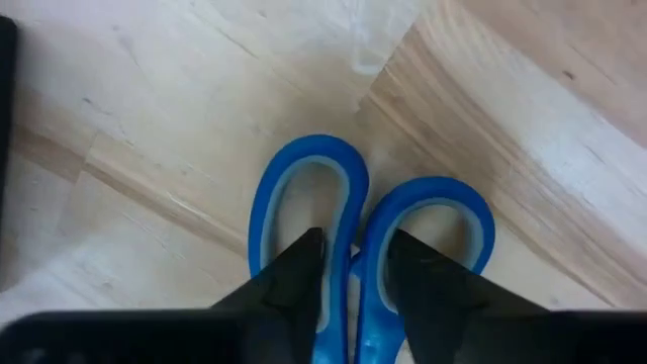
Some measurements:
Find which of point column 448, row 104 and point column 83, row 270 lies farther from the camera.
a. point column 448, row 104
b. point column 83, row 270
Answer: b
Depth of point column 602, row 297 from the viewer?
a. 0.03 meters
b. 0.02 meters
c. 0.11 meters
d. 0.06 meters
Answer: c
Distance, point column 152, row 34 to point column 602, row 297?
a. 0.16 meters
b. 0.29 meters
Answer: a
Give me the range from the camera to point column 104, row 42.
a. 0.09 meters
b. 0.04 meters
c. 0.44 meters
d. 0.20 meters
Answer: a
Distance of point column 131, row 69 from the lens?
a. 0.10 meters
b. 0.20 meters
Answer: a
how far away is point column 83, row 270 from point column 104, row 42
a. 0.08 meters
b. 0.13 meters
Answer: a
